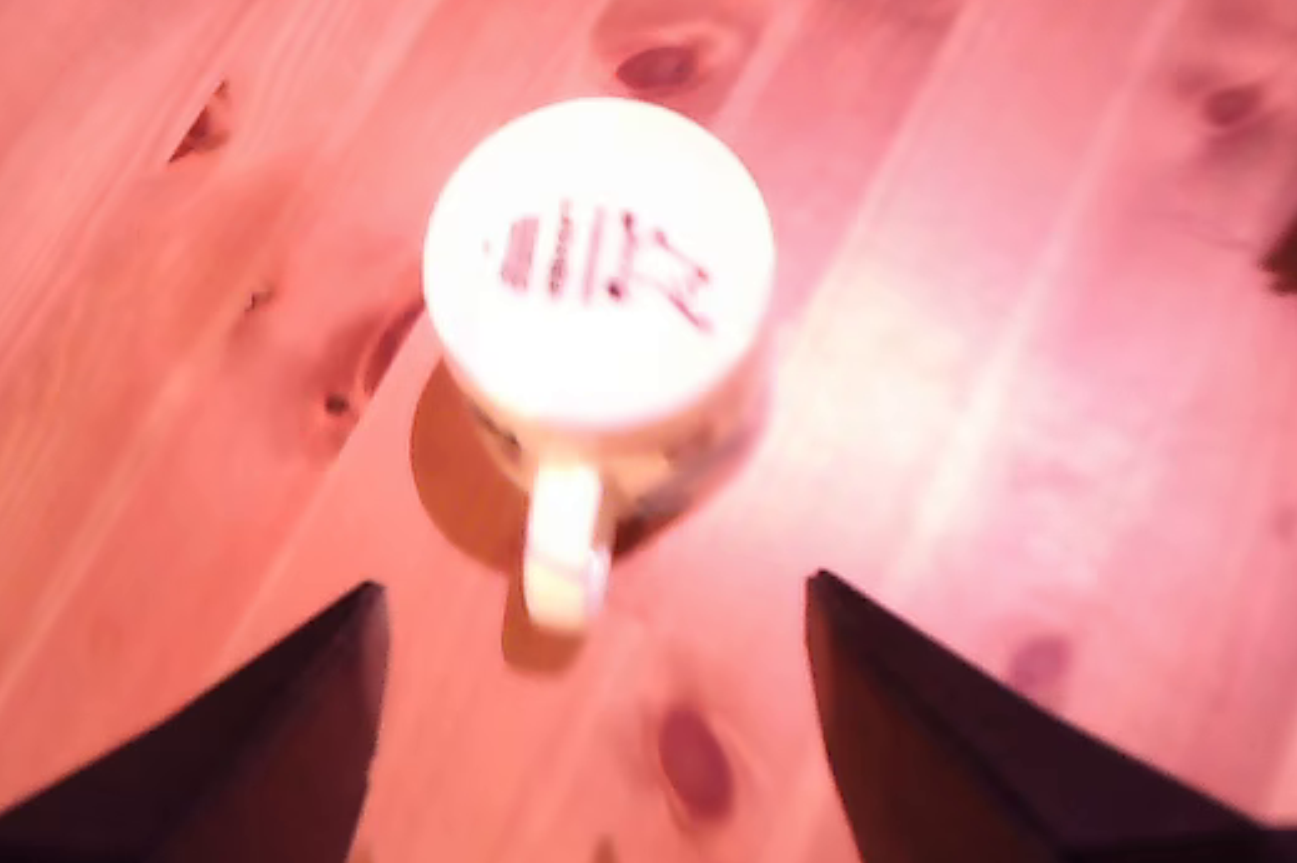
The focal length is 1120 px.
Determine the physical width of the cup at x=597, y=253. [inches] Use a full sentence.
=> The real-world width of the cup at x=597, y=253 is close to 2.5in.
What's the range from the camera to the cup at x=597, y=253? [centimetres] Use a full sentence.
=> The cup at x=597, y=253 is at a depth of 23.0cm.
